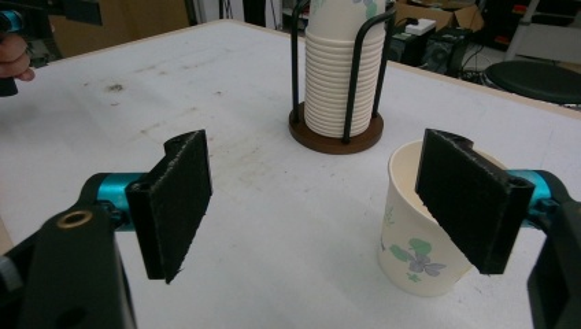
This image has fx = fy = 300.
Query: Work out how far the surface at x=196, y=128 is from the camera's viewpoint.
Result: 0.348 meters
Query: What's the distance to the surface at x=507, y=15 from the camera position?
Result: 2.267 meters
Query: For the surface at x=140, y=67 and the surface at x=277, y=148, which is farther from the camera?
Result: The surface at x=140, y=67
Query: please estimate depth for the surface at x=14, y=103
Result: 0.403 meters
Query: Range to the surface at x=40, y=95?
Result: 0.422 meters
